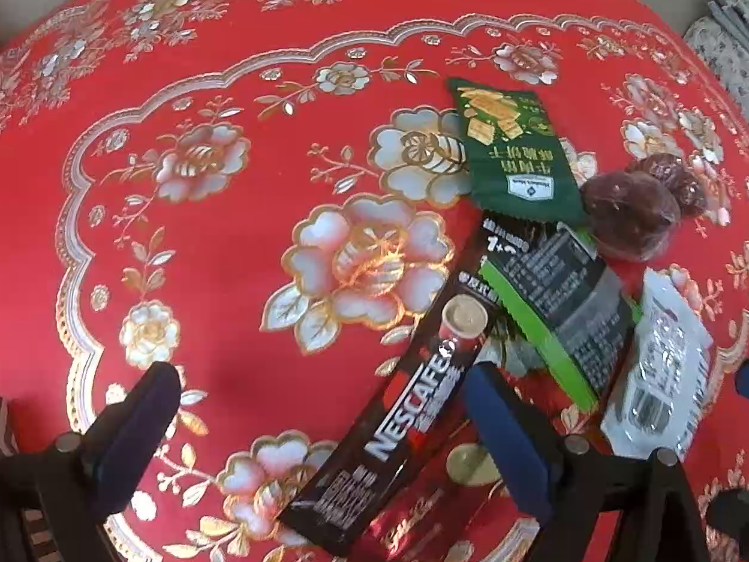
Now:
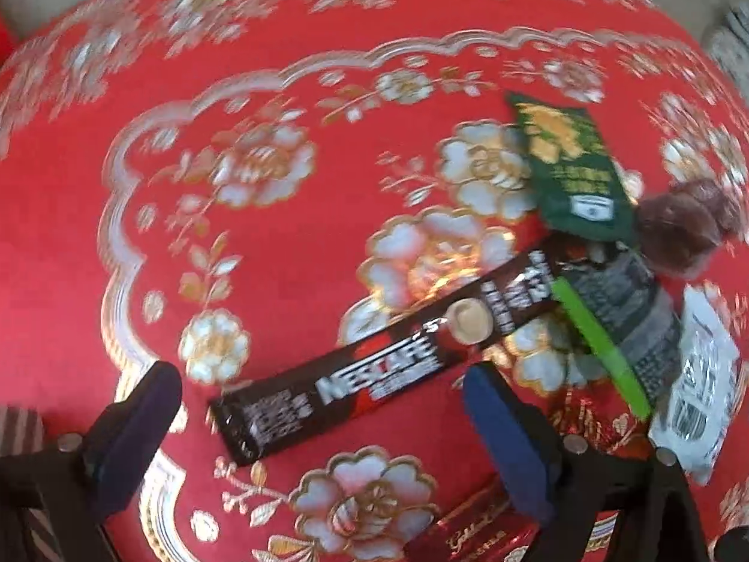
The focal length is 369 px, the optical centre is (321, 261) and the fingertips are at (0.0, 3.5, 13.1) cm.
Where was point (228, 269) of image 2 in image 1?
[163, 261]
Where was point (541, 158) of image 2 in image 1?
[477, 139]
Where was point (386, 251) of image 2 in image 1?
[310, 238]
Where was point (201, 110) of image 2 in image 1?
[150, 111]
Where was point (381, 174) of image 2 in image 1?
[311, 164]
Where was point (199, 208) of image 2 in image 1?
[141, 205]
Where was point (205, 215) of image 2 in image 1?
[146, 211]
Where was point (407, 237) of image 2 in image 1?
[332, 224]
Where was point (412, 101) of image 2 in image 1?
[349, 92]
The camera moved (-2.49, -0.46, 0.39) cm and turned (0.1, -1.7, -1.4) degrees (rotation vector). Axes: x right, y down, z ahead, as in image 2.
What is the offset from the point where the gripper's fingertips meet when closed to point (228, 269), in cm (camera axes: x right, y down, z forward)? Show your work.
In image 1: (163, 261)
Lens distortion: too large to triangulate
Depth by eye ≈ 14.4 cm
Right of the camera = (x − centre x) × depth ÷ focal length = (228 − 321) × 14.4 ÷ 369 = -3.6 cm
Down from the camera = (y − centre y) × depth ÷ focal length = (269 − 261) × 14.4 ÷ 369 = 0.3 cm
From the fingertips = (right, down, depth) − fingertips = (-3.6, 0.3, 14.4) − (0.0, 3.5, 13.1) = (-3.6, -3.2, 1.3) cm
Is that point where the fingertips would close? no
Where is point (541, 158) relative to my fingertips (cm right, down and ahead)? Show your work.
In image 1: (477, 139)
Lens distortion: too large to triangulate
Depth by eye ≈ 13.9 cm
Right of the camera ≈ 9.9 cm
Down from the camera ≈ -4.6 cm
From the fingertips = (right, down, depth) − fingertips = (9.9, -4.6, 13.9) − (0.0, 3.5, 13.1) = (9.9, -8.1, 0.8) cm
Is that point where the fingertips would close? no
